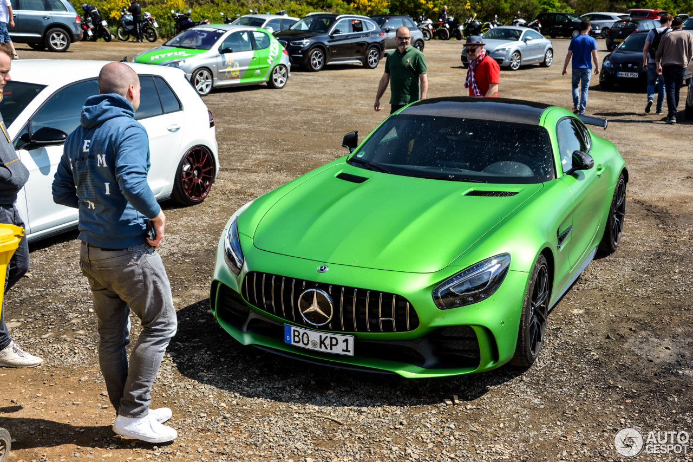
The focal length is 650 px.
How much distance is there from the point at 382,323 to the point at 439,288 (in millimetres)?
373

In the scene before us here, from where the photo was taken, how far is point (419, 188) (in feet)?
15.2

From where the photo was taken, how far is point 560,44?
115ft

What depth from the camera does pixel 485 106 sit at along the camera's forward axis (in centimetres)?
544

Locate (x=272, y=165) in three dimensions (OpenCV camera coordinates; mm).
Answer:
(-1074, -952, 9430)

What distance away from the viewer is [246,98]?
1543 cm

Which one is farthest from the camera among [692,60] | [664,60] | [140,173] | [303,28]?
[303,28]

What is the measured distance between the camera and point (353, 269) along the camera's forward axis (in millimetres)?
3725

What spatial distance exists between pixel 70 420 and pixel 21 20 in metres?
20.5

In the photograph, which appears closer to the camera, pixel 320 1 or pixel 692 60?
pixel 692 60

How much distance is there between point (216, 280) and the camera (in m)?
4.17

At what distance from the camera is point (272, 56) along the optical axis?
16.5 metres

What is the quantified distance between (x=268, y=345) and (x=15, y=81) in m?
3.77

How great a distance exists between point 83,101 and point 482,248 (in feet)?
13.6

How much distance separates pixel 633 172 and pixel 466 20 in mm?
35845

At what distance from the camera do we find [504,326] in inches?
146

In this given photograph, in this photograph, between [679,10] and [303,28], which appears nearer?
[303,28]

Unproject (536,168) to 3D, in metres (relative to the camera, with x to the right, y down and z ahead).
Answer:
(1.41, -0.47, 4.82)

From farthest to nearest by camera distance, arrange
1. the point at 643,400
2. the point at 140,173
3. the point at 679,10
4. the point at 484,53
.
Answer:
the point at 679,10, the point at 484,53, the point at 643,400, the point at 140,173

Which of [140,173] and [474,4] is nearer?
[140,173]

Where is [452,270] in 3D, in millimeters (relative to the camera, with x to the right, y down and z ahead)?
(604, 225, 3703)

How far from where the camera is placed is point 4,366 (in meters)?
4.07

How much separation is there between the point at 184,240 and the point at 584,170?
3747 mm
